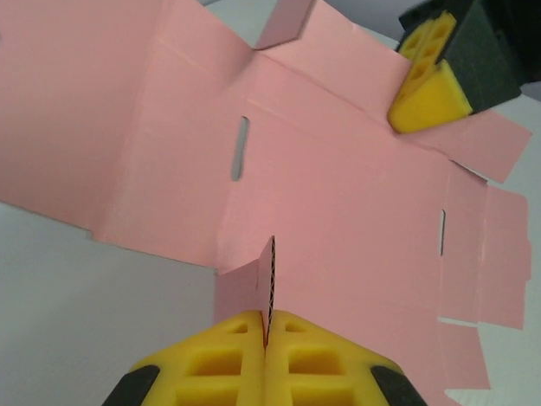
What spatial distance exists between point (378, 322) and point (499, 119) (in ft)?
0.465

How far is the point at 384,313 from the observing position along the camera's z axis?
0.184m

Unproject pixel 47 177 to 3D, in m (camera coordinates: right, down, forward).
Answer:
(-0.071, -0.008, 0.106)

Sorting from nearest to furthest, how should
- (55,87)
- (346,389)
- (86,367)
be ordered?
(346,389) → (55,87) → (86,367)

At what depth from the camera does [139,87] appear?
12.6 cm

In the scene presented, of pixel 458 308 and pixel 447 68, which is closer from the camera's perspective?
pixel 447 68

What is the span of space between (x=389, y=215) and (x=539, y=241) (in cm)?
28.2

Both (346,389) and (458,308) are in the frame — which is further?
(458,308)

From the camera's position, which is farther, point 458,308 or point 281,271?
point 458,308

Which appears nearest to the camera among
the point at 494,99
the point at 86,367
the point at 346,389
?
the point at 346,389

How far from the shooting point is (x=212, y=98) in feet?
0.481

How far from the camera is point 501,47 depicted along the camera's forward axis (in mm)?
191

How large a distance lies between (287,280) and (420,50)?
155 mm

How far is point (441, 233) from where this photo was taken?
0.691 feet

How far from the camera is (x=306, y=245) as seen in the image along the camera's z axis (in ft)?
0.547

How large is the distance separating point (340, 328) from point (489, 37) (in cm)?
17.7

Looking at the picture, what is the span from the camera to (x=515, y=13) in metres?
0.181

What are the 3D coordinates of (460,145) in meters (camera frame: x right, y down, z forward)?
(0.116, -0.035, 0.208)

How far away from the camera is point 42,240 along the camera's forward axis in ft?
0.992

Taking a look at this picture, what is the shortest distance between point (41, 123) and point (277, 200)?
3.85 inches

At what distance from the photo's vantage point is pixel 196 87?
0.462 feet

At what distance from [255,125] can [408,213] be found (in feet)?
0.348

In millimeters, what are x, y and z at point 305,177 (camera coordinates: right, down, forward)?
(18, -13, 171)
